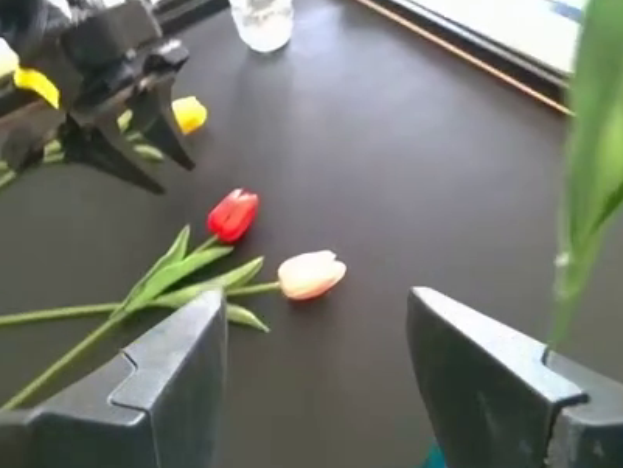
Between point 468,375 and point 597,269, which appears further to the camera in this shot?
point 597,269

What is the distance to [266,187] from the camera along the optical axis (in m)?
0.48

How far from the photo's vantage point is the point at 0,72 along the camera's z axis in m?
0.69

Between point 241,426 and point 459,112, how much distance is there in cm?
35.1

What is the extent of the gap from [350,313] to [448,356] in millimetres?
301

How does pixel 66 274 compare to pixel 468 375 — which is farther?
pixel 66 274

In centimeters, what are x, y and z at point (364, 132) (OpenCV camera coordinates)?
(5.2, -10.0, 50.4)

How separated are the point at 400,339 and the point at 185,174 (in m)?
0.28

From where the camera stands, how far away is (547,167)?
17.39 inches

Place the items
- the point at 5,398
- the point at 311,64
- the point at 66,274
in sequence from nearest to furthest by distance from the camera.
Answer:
1. the point at 5,398
2. the point at 66,274
3. the point at 311,64

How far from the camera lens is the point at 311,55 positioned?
1.986ft

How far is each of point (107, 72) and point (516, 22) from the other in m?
0.44

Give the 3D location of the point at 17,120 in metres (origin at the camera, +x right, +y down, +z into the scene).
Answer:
(-0.382, -0.147, 0.628)

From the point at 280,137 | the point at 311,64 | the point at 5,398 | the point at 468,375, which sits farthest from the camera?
the point at 311,64

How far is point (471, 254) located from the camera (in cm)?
40.2

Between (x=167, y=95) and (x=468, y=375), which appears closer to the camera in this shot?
(x=468, y=375)

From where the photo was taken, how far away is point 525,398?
67 millimetres

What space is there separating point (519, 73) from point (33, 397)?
524 mm

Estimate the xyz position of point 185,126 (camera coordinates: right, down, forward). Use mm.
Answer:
(-137, -116, 538)

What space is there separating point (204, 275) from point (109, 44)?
0.20m

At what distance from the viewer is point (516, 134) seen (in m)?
0.47

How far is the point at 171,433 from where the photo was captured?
65mm

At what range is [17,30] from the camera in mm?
346
